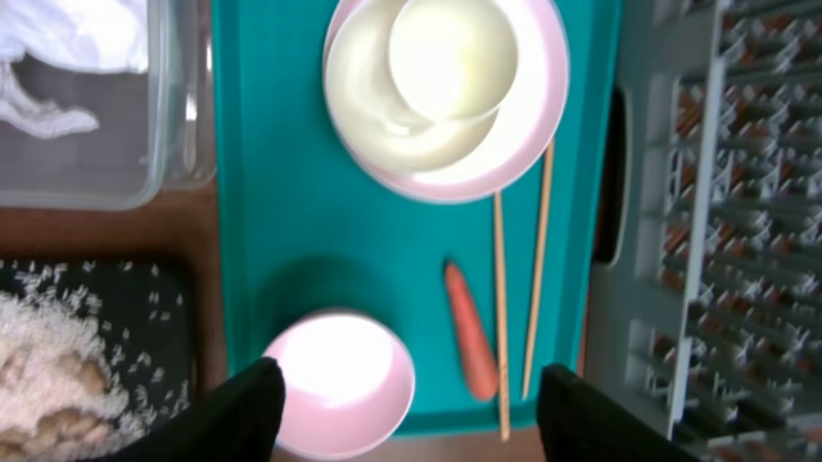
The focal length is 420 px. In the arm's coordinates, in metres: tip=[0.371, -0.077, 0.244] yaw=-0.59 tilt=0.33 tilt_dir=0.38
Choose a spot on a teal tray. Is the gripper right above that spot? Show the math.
Teal tray: at (335, 244)
Spot straight below the gripper: (352, 218)
Gap right in the image ≈ -0.014 m
Gap up in the image ≈ -0.021 m
Image right, in the arm's axes = (cos(yaw), sin(yaw)) = (cos(-0.59), sin(-0.59)) = (0.831, -0.556)
Image up, in the arm's axes = (-sin(yaw), cos(yaw)) = (0.556, 0.831)
Move = gap right * image right + gap up * image up = -0.014 * (0.831, -0.556) + (-0.021) * (0.556, 0.831) = (-0.023, -0.010) m
New position = tip + move = (0.371, -0.077) + (-0.023, -0.010) = (0.348, -0.087) m
Length of the move = sqrt((-0.023)^2 + (-0.010)^2) = 0.025 m
Lined up (within 0.02 m)? 0.025 >= 0.02, so no
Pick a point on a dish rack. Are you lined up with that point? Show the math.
Dish rack: at (735, 132)
Spot straight below the gripper: (352, 218)
Gap right in the image ≈ 0.336 m
Gap up in the image ≈ 0.072 m
Image right, in the arm's axes = (cos(yaw), sin(yaw)) = (cos(-0.59), sin(-0.59)) = (0.831, -0.556)
Image up, in the arm's axes = (-sin(yaw), cos(yaw)) = (0.556, 0.831)
Move = gap right * image right + gap up * image up = 0.336 * (0.831, -0.556) + 0.072 * (0.556, 0.831) = (0.319, -0.127) m
New position = tip + move = (0.371, -0.077) + (0.319, -0.127) = (0.690, -0.204) m
Length of the move = sqrt(0.319^2 + (-0.127)^2) = 0.343 m
Lined up (within 0.02 m)? 0.343 >= 0.02, so no
